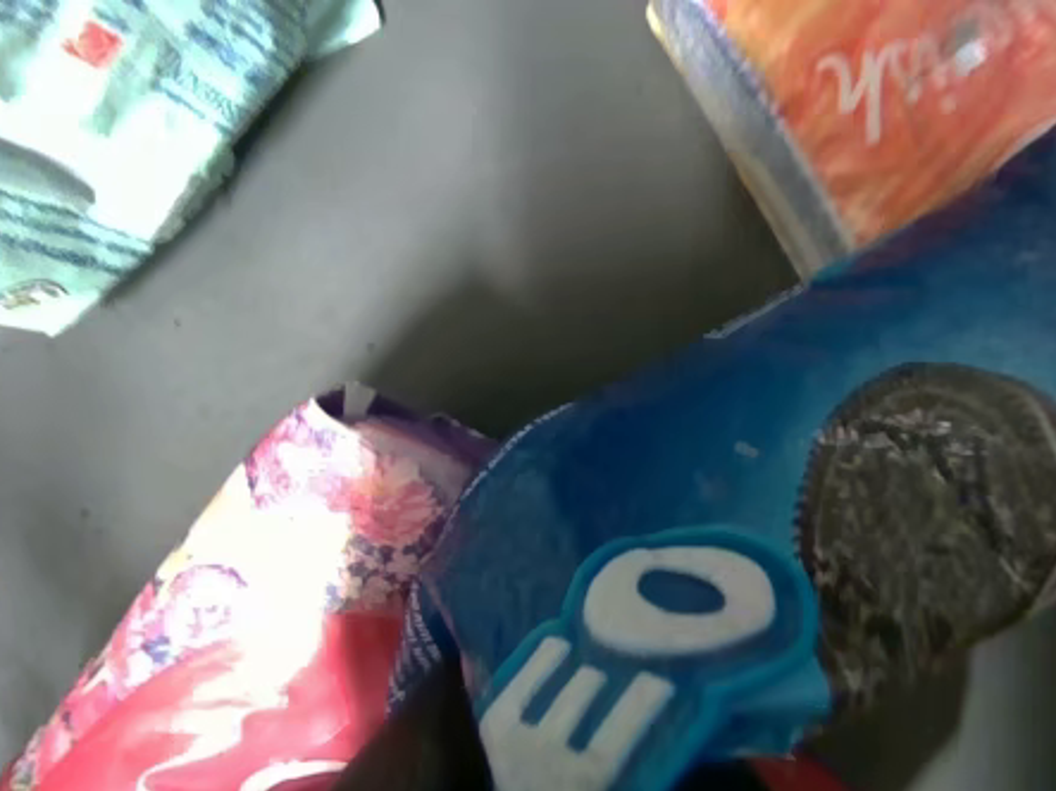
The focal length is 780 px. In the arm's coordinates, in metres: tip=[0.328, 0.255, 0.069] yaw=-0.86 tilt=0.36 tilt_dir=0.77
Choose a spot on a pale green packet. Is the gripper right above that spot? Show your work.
Pale green packet: pixel (8, 129)
Where the gripper would land: (534, 704)
Error right in the image ~ -0.065 m
Error up in the image ~ 0.069 m
Image right, in the arm's axes = (cos(yaw), sin(yaw)) = (cos(-0.86), sin(-0.86)) = (0.652, -0.758)
Image up, in the arm's axes = (-sin(yaw), cos(yaw)) = (0.758, 0.652)
Move = error right * image right + error up * image up = -0.065 * (0.652, -0.758) + 0.069 * (0.758, 0.652) = (0.010, 0.094) m
New position = tip + move = (0.328, 0.255) + (0.010, 0.094) = (0.338, 0.349) m
Length of the move = sqrt(0.010**2 + 0.094**2) = 0.095 m
Lined up (within 0.02 m)? 0.095 >= 0.02, so no
